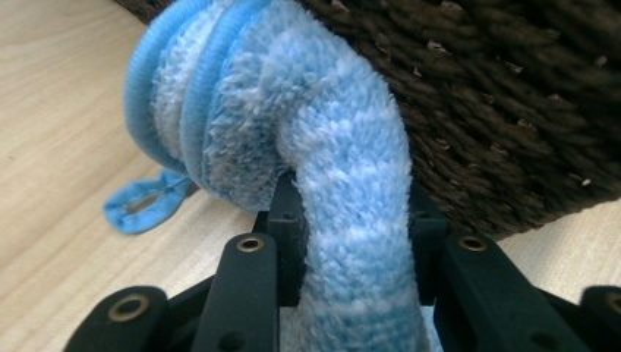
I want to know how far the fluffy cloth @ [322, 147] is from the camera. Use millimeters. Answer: 76
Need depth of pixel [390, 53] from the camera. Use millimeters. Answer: 86
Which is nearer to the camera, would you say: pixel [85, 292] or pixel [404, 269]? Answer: pixel [404, 269]
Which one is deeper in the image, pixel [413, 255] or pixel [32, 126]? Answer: pixel [32, 126]
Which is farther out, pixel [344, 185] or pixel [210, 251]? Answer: pixel [210, 251]
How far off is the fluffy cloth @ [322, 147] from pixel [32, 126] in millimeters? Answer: 158
